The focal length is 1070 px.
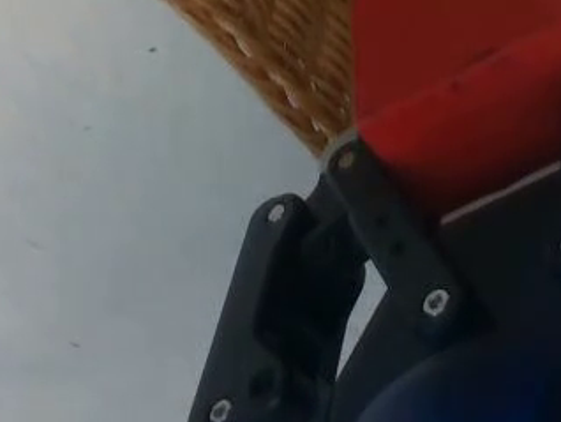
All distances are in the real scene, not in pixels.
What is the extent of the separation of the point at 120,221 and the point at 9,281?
0.216 ft

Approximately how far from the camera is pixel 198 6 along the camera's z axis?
1.086 feet

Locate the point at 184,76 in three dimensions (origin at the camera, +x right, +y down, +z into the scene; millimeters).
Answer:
(-38, -53, 424)

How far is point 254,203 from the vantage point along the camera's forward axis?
47.0 centimetres

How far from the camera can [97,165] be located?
17.97 inches

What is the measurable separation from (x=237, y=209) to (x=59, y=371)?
143mm

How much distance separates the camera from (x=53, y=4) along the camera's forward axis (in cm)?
40.3

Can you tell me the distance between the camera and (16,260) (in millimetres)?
496

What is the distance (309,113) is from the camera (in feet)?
1.182

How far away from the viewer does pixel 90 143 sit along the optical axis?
0.448m

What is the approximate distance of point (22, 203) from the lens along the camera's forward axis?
472 mm

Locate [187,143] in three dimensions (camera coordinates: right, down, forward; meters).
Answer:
(-0.038, -0.028, 0.447)

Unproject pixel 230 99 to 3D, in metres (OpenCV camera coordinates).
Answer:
(-0.020, -0.045, 0.431)

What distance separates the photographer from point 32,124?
44.2cm
